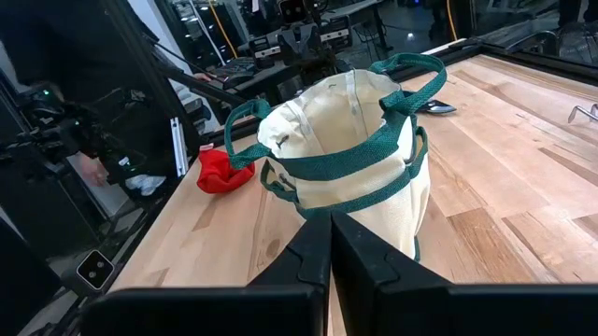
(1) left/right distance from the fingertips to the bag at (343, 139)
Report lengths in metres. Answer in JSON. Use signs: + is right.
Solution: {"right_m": 0.038}
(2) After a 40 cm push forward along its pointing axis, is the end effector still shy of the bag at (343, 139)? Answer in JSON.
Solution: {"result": false}
